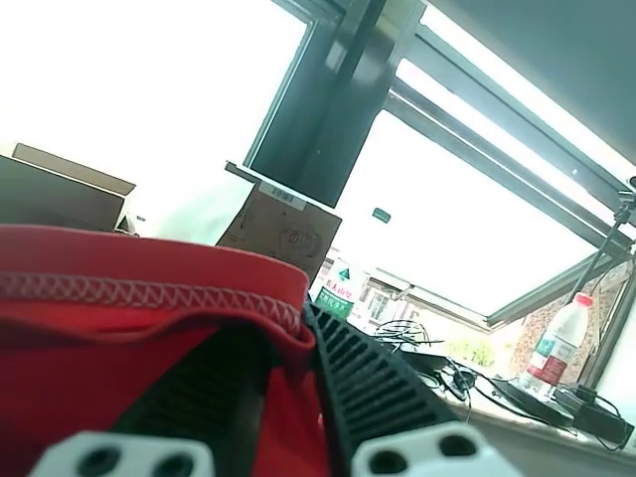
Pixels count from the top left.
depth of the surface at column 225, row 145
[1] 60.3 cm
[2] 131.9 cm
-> [1] 60.3 cm
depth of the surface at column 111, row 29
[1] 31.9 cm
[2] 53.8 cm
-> [2] 53.8 cm
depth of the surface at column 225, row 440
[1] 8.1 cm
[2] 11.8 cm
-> [1] 8.1 cm
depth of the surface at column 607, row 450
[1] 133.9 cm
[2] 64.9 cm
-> [2] 64.9 cm
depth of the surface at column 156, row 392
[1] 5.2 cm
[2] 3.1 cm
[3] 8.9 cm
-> [3] 8.9 cm
